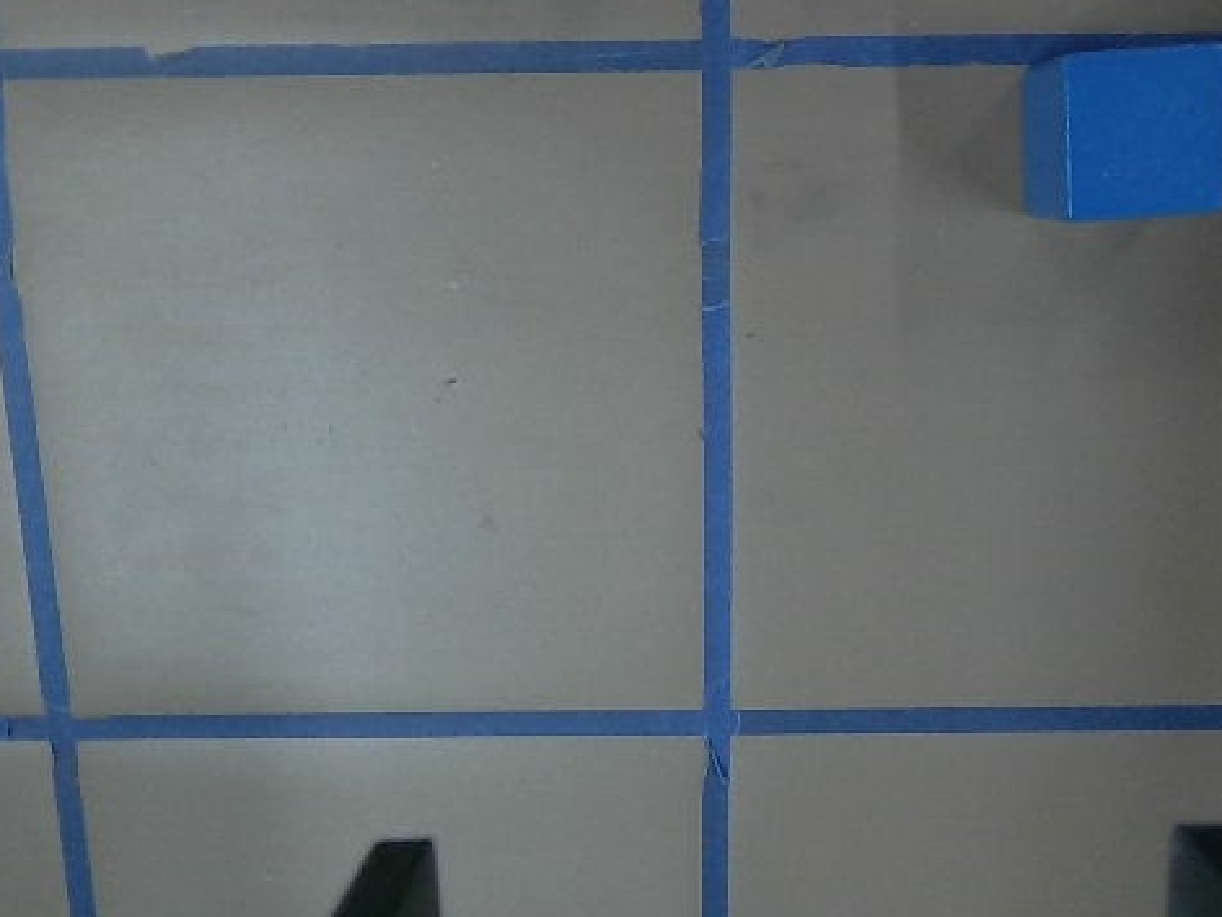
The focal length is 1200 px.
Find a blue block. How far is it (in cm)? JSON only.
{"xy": [1124, 125], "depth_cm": 35.8}
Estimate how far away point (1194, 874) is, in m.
0.137
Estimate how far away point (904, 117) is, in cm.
40.5
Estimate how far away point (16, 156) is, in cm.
40.7
